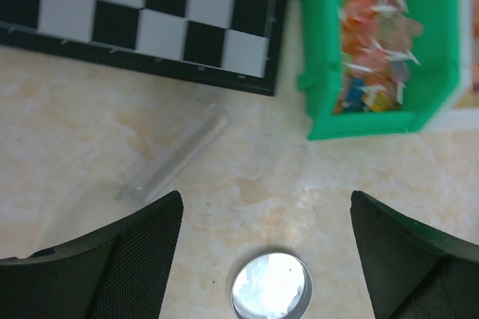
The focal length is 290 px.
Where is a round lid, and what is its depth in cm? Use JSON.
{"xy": [271, 287], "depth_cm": 30.0}
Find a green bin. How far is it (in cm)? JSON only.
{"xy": [319, 74], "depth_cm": 23.7}
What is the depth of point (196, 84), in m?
0.273
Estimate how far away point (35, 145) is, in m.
0.246
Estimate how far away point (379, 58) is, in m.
0.275
